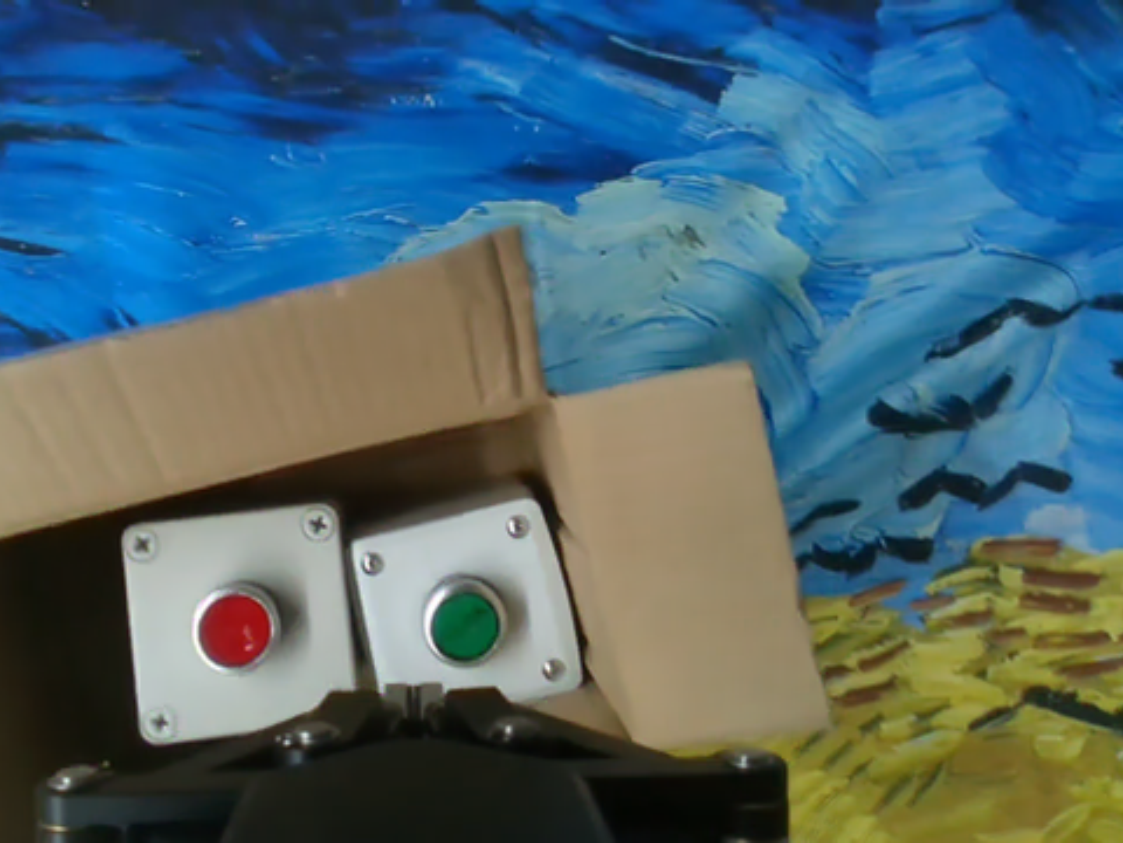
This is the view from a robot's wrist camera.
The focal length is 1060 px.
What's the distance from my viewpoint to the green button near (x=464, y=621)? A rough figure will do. 0.36 meters.
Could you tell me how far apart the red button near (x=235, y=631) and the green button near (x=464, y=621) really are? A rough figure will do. 0.08 meters.
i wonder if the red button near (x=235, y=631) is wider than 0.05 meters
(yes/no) No.
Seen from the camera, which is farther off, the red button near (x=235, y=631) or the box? The red button.
